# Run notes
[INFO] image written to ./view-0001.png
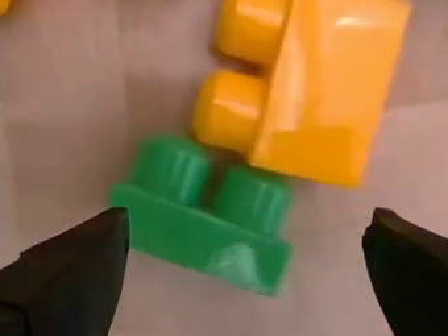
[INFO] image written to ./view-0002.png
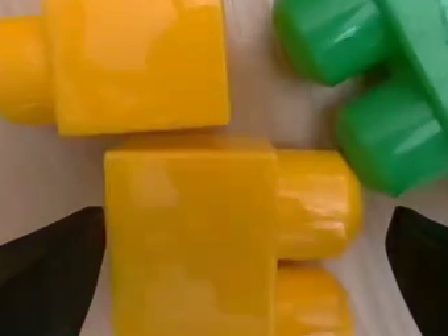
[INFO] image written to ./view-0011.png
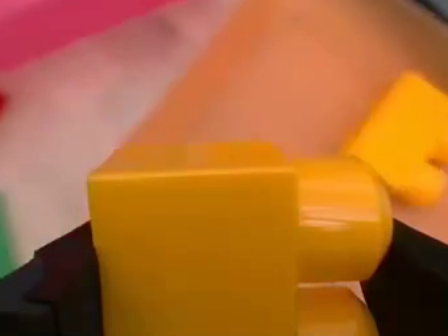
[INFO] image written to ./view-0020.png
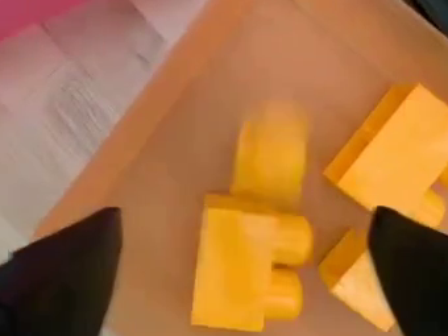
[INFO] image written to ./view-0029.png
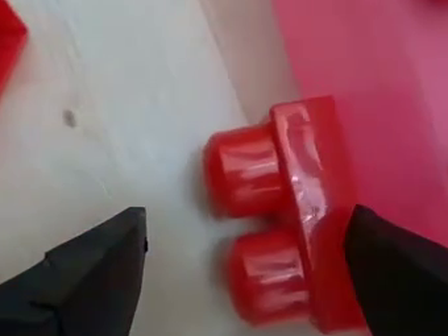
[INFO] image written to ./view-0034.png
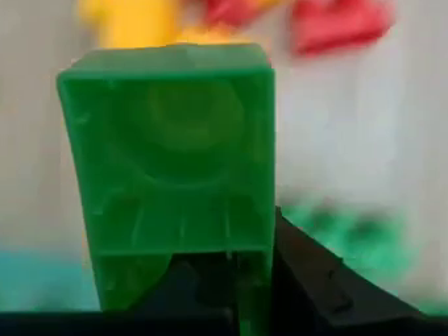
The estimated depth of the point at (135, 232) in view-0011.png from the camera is 8.0cm.
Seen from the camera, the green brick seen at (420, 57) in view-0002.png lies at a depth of 8.8cm.
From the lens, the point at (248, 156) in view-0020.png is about 23.4cm away.
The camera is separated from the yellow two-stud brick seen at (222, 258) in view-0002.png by 9.9cm.
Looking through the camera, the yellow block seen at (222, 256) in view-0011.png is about 8.2cm away.
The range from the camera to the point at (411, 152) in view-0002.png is 9.8cm.
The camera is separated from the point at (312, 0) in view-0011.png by 26.9cm.
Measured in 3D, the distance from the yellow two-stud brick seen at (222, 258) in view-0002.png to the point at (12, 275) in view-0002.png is 4.6cm.
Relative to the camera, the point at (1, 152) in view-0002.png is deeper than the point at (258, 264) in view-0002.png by 2.5cm.
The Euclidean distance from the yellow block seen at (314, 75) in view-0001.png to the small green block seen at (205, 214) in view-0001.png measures 5.9cm.
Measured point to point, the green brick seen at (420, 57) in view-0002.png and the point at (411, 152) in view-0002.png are 2.2cm apart.
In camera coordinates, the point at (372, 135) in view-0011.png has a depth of 25.5cm.
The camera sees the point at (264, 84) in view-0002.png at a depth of 11.9cm.
